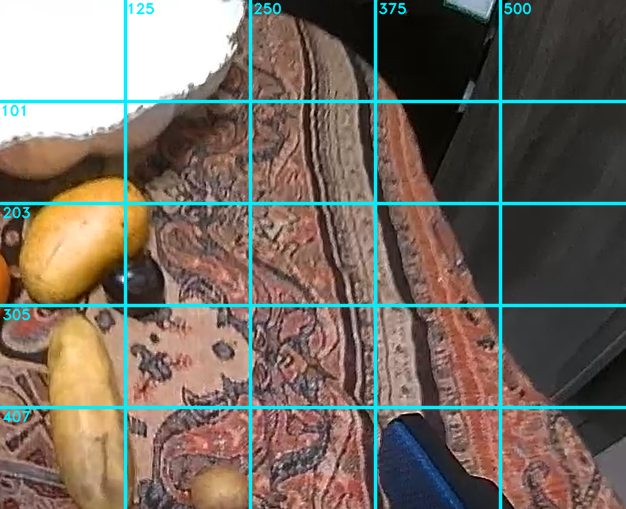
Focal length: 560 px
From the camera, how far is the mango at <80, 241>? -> 24.6 cm
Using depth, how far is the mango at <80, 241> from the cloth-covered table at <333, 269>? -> 13.1 cm
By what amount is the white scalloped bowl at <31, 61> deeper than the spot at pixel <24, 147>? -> 13.3 cm
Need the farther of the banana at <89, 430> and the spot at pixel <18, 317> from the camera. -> the spot at pixel <18, 317>
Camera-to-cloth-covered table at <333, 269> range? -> 30.1 cm
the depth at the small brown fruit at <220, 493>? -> 19.9 cm
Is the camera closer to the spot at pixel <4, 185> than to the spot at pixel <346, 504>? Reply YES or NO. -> NO
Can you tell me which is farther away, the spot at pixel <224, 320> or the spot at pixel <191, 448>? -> the spot at pixel <224, 320>
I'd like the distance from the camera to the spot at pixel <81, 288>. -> 24.9 cm
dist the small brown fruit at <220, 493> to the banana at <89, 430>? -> 5.6 cm
